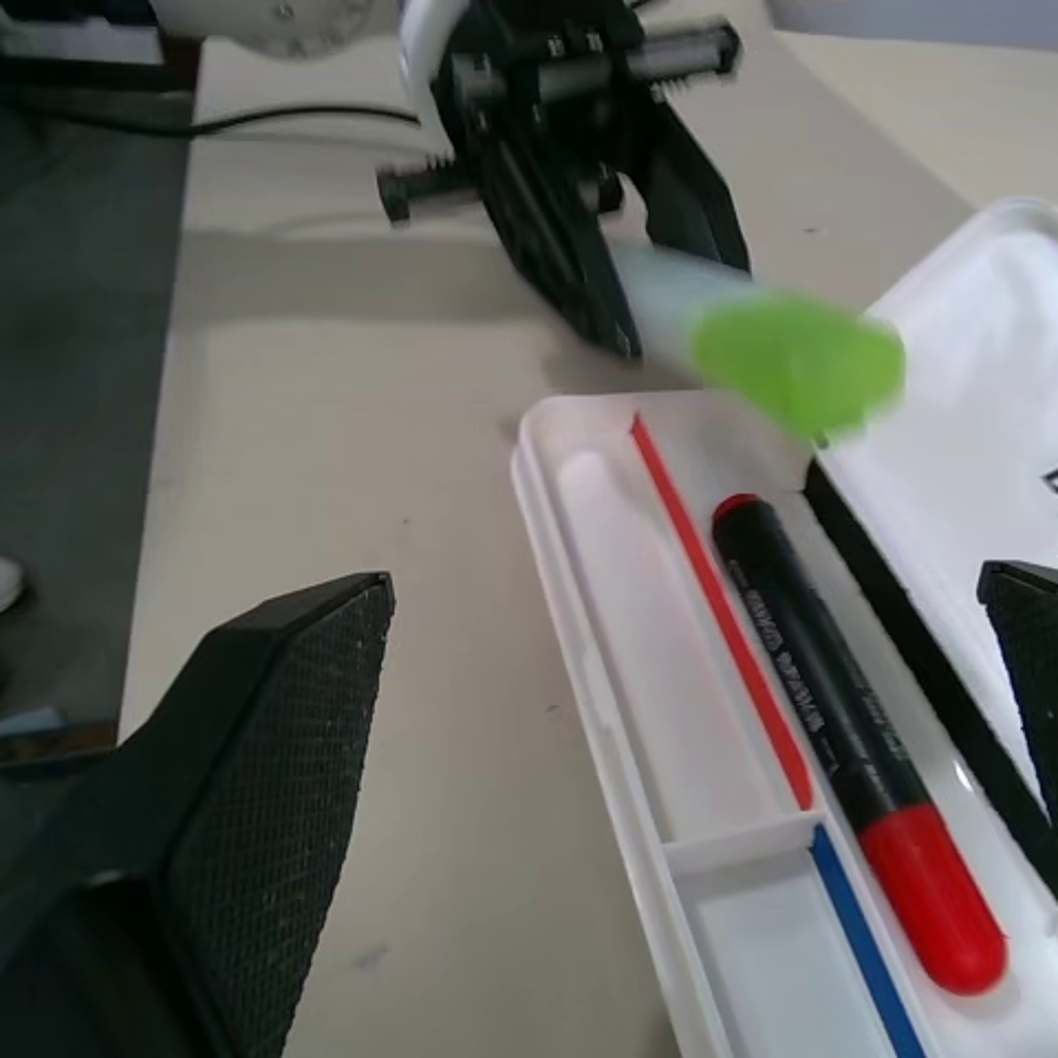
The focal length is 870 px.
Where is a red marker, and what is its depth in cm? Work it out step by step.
Location: (854, 739)
Opposite edges: (725, 505), (984, 991)
Apparent size = √((984 − 725)² + (991 − 505)²) = 551 px
Physical size ≈ 13.1 cm
Depth = focal length × physical size / apparent size = 870 × 13.1 / 551 = 20.7 cm
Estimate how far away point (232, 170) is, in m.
0.37
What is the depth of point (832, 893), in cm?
18.2
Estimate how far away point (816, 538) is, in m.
0.26
